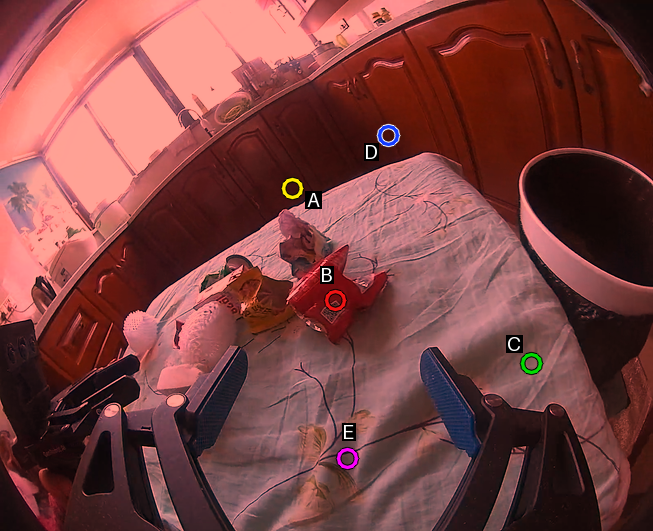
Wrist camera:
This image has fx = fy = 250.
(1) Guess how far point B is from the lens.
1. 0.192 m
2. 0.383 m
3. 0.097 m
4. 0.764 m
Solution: 1.
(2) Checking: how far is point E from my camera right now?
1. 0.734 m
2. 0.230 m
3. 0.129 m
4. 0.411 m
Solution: 3.
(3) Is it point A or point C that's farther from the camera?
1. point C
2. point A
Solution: 2.
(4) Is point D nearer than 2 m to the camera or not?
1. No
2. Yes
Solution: 2.
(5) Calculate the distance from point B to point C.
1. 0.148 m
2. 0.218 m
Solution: 1.
